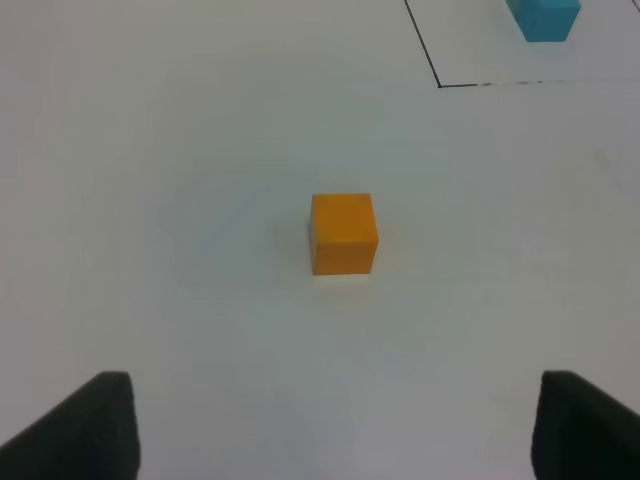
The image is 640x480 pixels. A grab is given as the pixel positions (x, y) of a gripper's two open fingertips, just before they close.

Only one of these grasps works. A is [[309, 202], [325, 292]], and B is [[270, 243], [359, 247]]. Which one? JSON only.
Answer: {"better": "A", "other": "finger_hits_object"}

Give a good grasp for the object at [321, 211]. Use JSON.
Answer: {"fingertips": [[296, 244], [384, 242]]}

